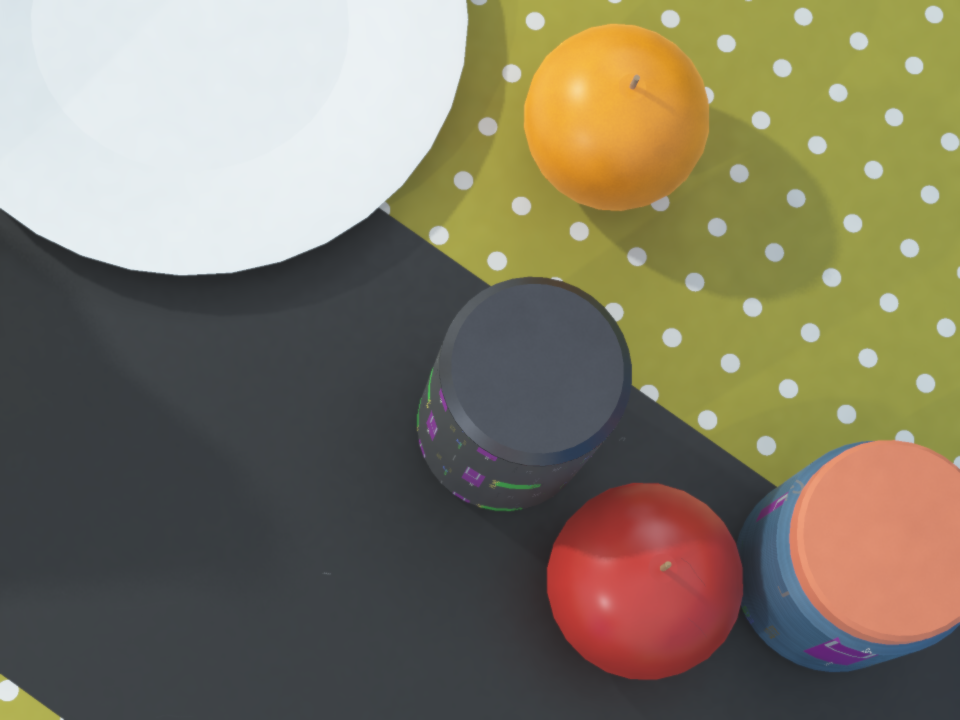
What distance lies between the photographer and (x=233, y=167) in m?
0.89

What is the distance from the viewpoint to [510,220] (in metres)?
0.90

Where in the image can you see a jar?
[856, 557]

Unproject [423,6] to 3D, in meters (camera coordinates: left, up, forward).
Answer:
(0.025, 0.157, 0.905)

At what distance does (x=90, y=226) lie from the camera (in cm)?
86.3

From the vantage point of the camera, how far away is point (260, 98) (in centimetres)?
89.7

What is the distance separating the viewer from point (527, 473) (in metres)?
0.78

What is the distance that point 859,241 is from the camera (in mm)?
918

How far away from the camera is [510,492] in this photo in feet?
2.70

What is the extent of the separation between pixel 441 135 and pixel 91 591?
0.822 feet

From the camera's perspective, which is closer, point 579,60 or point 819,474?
point 819,474

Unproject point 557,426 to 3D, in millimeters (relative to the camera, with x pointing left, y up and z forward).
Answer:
(-29, -25, 768)

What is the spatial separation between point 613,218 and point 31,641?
309 mm

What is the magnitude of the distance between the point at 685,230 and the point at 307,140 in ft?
0.56

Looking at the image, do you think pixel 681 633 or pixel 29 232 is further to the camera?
pixel 29 232

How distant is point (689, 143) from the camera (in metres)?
0.86

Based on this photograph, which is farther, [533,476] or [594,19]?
[594,19]

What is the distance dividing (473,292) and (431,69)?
0.10 metres
